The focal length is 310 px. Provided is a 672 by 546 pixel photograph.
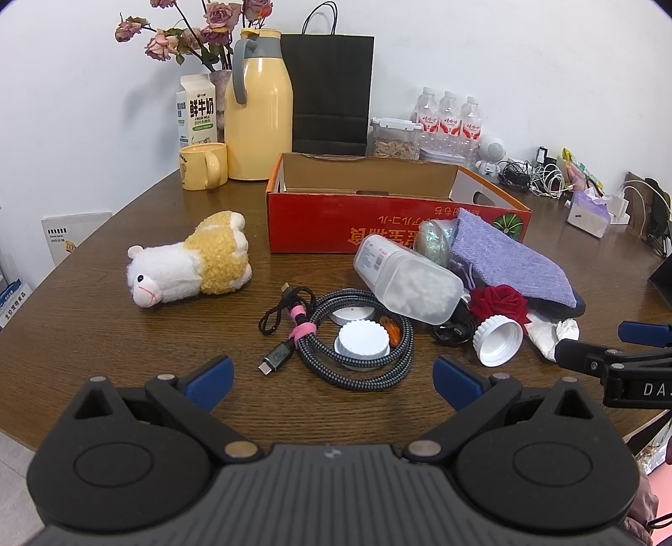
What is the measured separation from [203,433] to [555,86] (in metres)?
1.114

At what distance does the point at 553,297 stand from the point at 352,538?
0.926 ft

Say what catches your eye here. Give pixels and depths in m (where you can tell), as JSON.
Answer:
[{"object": "purple knit pouch", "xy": [508, 256], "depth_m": 0.291}, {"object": "plush alpaca", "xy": [189, 262], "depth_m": 0.244}, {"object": "empty red cardboard box", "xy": [336, 235], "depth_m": 0.335}, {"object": "coiled braided cable", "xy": [357, 365]}, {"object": "clear cotton-swab jar", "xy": [411, 281]}, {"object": "yellow thermos", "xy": [257, 105], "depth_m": 0.499}]

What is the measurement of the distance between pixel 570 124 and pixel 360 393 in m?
1.069

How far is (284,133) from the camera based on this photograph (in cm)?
56.6

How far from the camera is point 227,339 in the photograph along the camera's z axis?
0.769ft

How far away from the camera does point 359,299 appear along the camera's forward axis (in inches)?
10.14

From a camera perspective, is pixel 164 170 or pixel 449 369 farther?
pixel 164 170

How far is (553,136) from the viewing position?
734 millimetres

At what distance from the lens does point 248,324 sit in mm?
251

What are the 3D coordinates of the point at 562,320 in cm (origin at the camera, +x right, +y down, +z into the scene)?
(22.3, 3.9, 24.7)

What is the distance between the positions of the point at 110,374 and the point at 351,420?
0.601 feet

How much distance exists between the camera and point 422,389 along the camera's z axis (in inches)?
8.11

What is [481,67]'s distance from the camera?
646 millimetres

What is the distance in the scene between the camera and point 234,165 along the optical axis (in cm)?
56.4

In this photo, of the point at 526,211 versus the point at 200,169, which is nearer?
the point at 526,211

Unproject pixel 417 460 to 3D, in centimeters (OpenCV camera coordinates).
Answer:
(1.8, 3.8, 5.7)

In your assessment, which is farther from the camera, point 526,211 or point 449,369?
point 526,211
